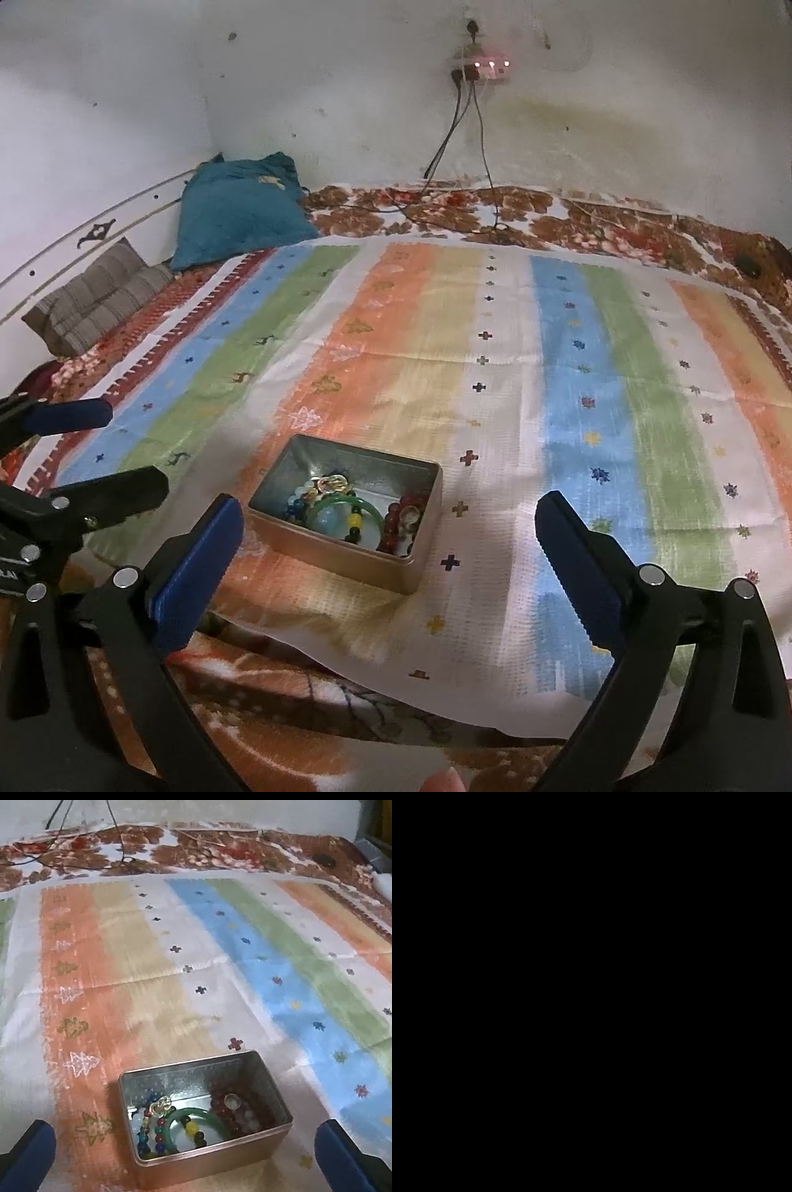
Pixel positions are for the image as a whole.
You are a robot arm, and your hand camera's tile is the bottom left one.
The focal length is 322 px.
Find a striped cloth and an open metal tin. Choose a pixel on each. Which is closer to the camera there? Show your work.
Striped cloth: at (158, 983), depth ≈ 47.7 cm
Open metal tin: at (216, 1163), depth ≈ 26.5 cm
Compare the depths: 26.5 < 47.7
Closer: open metal tin
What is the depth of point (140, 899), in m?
0.664
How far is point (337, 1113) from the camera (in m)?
0.340
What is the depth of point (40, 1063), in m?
0.349
